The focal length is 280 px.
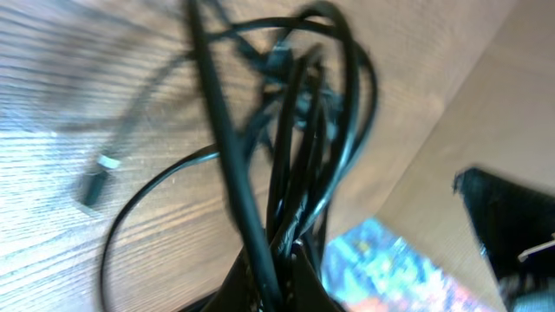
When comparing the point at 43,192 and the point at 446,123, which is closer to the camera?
the point at 43,192

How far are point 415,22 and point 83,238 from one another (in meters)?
0.46

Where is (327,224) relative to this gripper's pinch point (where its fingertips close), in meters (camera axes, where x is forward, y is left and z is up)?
(0.546, -0.112, -0.122)

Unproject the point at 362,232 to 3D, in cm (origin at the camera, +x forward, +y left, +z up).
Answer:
(101.7, -30.2, -27.6)

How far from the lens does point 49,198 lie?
7.10 inches

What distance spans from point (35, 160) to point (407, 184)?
928 millimetres

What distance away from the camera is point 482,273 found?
31.28 inches

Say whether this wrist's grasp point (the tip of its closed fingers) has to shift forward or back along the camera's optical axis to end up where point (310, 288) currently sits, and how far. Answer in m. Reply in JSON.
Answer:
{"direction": "back", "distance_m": 0.033}

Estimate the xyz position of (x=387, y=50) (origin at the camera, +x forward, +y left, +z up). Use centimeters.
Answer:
(37.7, -14.6, 14.3)

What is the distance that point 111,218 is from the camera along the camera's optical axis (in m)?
0.22

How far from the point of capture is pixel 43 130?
15.7 cm

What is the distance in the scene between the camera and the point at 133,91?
17.9 centimetres

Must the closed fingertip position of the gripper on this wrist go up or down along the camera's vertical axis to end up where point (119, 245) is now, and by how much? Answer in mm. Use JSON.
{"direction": "down", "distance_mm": 44}

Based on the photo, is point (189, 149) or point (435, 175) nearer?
point (189, 149)

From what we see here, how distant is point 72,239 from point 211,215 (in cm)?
13.0

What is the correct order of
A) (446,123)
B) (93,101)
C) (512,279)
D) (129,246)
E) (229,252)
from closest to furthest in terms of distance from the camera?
(93,101)
(512,279)
(129,246)
(229,252)
(446,123)

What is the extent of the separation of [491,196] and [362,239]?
88.4 centimetres

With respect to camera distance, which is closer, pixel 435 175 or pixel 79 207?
pixel 79 207

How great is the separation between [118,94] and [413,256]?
994 millimetres

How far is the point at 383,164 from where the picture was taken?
672mm

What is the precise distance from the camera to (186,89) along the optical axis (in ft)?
0.67

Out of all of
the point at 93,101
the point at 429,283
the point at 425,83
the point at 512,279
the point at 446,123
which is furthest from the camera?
the point at 429,283

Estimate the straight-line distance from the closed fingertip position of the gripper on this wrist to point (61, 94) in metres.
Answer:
0.15

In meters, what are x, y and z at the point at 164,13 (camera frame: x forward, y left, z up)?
(0.166, 0.068, 0.085)

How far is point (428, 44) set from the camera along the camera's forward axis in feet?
1.51

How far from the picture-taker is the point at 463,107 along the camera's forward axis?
2.567 ft

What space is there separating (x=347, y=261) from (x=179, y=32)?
1.05m
